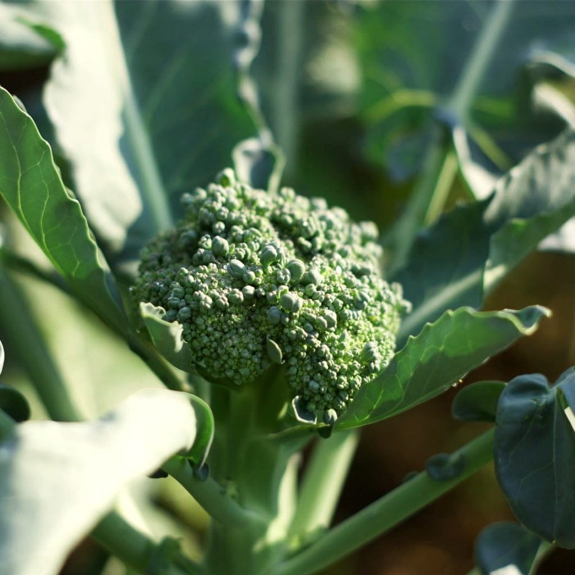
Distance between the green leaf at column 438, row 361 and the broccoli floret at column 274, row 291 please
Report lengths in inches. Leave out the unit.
2.4
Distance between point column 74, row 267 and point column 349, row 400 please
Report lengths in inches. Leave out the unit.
4.1
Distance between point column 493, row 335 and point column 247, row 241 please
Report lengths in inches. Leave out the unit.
3.9
